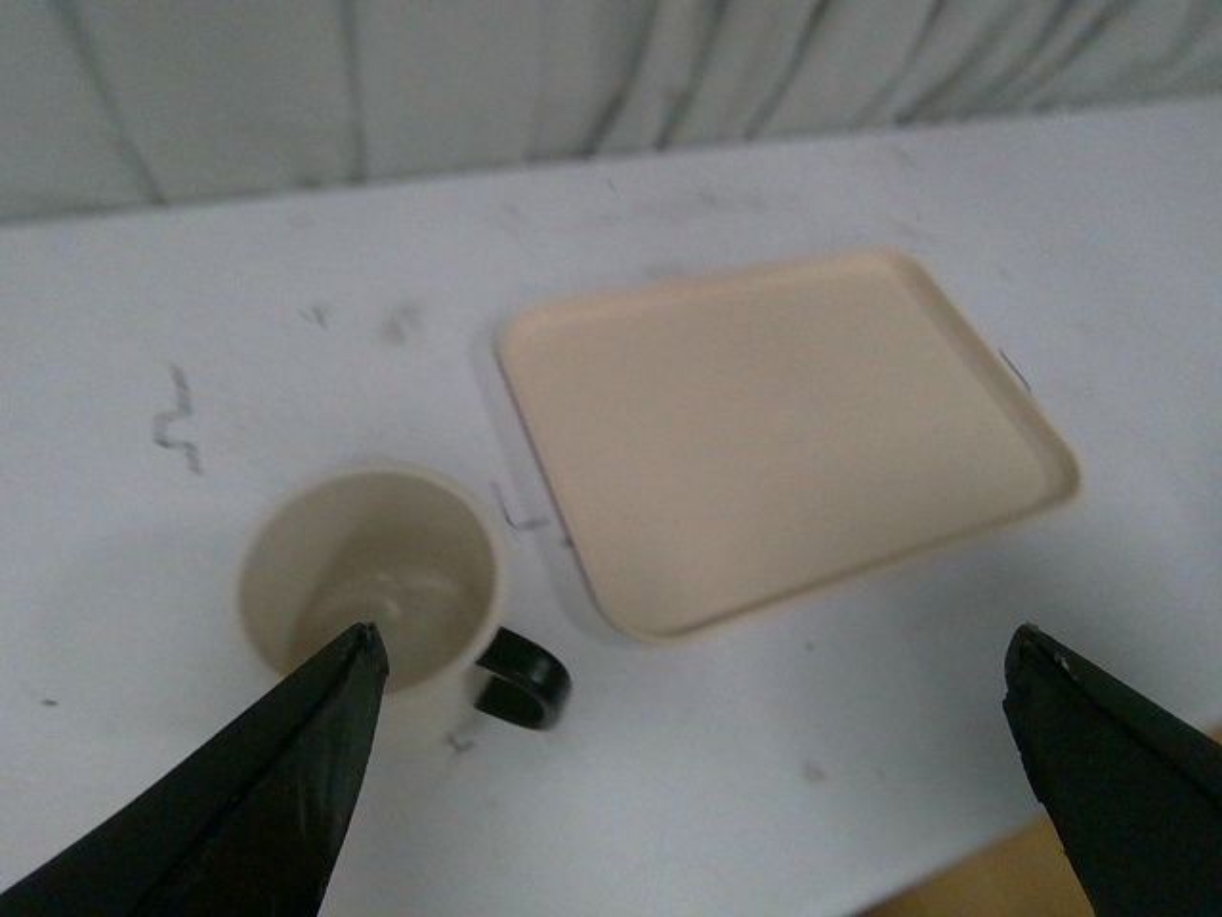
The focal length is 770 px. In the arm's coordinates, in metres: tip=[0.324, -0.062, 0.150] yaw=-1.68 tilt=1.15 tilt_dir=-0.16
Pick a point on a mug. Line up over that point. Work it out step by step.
Mug: at (384, 545)
Where the gripper would land: (540, 873)
Gap right in the image ≈ -0.076 m
Gap up in the image ≈ 0.118 m
Image right, in the arm's axes = (cos(yaw), sin(yaw)) = (cos(-1.68), sin(-1.68)) = (-0.109, -0.994)
Image up, in the arm's axes = (-sin(yaw), cos(yaw)) = (0.994, -0.109)
Move = gap right × image right + gap up × image up = -0.076 × (-0.109, -0.994) + 0.118 × (0.994, -0.109) = (0.126, 0.063) m
Target = tip + move = (0.324, -0.062) + (0.126, 0.063) = (0.450, 0.001) m
Distance to move = √(0.126² + 0.063²) = 0.141 m
Lined up before moving (within 0.02 m)? 0.141 ≥ 0.02, so no
